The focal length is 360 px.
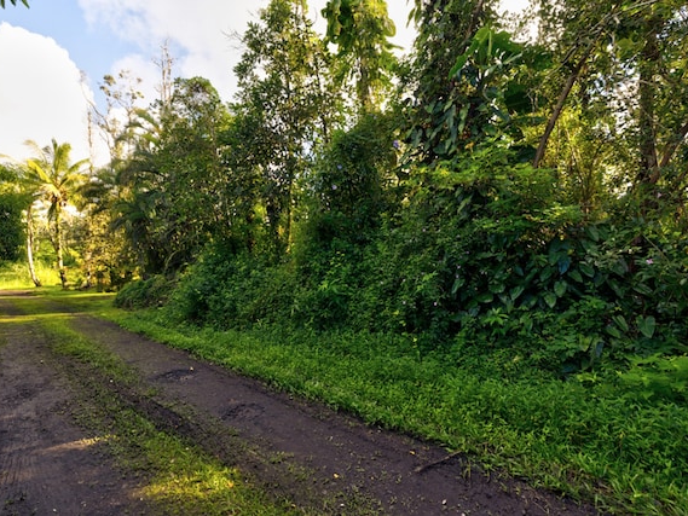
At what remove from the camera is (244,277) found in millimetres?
8320

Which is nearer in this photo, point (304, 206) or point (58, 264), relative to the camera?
point (304, 206)

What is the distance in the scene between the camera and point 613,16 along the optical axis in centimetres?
354

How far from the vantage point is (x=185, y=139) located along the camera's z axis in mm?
10480

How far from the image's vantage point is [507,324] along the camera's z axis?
13.4 ft

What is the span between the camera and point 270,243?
9.15m

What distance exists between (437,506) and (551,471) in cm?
81

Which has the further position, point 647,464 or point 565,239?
point 565,239

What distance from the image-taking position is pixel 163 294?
39.3 feet

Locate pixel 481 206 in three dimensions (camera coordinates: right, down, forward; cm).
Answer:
(173, -65, 465)

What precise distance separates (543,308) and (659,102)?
2.53 m

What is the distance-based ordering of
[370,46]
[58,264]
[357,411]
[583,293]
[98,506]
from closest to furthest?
[98,506]
[357,411]
[583,293]
[370,46]
[58,264]

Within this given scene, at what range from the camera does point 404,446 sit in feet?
8.95

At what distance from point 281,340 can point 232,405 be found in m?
2.40

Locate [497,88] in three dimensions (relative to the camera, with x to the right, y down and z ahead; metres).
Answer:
(2.00, -2.21, 4.83)

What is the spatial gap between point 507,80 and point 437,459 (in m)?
5.17

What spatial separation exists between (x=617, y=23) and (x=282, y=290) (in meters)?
5.95

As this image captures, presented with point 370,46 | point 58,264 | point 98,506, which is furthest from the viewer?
point 58,264

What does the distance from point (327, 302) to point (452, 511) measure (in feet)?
13.8

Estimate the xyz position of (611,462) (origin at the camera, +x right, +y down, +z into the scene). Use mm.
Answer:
(1695, 1299, 2375)

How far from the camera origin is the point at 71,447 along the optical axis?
2786 millimetres

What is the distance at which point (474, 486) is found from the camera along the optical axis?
227cm

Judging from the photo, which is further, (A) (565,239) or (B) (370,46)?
(B) (370,46)
